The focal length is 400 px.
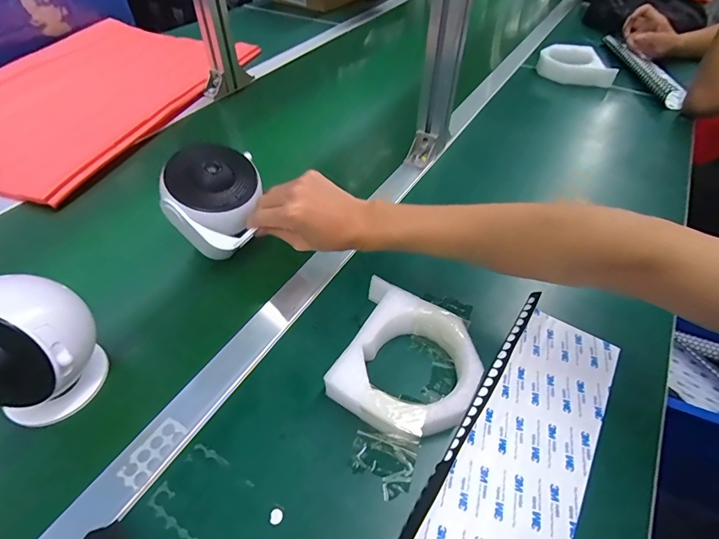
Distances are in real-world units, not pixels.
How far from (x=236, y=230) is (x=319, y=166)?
1.505 meters

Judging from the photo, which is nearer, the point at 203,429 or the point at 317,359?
the point at 203,429

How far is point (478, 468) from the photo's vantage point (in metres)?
0.334

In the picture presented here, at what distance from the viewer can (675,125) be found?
708 mm

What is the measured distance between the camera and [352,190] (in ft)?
6.510

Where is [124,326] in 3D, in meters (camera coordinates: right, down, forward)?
(-0.617, 0.150, 1.058)

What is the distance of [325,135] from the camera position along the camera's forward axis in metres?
1.821

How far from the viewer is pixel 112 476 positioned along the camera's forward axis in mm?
328

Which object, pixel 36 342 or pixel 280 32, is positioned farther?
pixel 280 32

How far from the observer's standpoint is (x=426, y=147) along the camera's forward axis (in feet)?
2.034

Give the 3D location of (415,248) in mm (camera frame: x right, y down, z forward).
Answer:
(57, -22, 406)

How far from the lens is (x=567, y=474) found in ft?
1.092

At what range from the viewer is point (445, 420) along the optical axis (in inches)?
13.08

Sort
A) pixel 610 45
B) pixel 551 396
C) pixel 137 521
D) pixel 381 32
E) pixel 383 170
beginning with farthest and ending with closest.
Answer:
pixel 383 170 → pixel 381 32 → pixel 610 45 → pixel 551 396 → pixel 137 521

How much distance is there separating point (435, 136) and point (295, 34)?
75.0cm

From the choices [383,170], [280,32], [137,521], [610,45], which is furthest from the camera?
[383,170]

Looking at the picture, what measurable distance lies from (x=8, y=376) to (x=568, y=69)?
979mm

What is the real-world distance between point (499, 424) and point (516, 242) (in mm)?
163

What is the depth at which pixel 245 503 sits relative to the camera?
318mm

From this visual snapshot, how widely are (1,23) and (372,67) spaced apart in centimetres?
116.0

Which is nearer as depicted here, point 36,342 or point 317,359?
point 36,342

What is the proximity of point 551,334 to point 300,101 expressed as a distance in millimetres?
1601

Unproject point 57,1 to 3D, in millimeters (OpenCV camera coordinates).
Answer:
(-639, -567, 852)
